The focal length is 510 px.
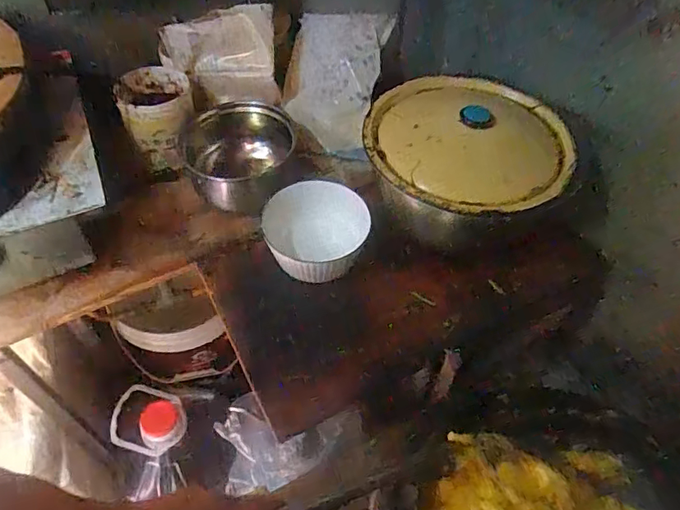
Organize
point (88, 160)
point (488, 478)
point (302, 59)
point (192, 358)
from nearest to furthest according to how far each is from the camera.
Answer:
point (488, 478)
point (88, 160)
point (302, 59)
point (192, 358)

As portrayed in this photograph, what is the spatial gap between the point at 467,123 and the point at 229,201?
0.35 meters

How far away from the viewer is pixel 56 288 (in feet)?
2.26

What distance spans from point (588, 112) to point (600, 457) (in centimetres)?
42.9

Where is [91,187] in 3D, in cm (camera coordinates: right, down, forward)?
(-30.7, -8.4, 61.9)

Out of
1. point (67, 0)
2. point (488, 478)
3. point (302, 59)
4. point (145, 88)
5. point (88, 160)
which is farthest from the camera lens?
point (302, 59)

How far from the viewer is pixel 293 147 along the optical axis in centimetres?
82.3

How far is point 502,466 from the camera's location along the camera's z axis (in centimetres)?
57.8

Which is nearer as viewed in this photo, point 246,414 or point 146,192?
point 146,192

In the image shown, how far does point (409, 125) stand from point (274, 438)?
518 millimetres

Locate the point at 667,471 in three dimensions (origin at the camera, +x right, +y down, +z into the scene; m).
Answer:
(0.378, 0.251, 0.607)

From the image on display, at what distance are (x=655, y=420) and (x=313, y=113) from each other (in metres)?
0.66

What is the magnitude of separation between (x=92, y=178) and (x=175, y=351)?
1.701ft

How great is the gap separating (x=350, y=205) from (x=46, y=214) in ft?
1.29

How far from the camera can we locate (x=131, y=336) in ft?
3.30

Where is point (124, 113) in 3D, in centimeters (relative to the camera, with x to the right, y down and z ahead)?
(-31.8, -20.8, 74.1)

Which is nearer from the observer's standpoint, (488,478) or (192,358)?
(488,478)

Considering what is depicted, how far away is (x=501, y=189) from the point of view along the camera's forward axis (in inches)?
24.48

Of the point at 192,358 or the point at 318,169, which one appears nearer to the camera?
the point at 318,169

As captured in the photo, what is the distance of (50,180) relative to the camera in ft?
2.04

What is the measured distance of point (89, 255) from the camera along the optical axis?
2.283 ft

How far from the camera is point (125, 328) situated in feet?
3.25

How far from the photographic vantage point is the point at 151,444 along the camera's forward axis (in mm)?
931
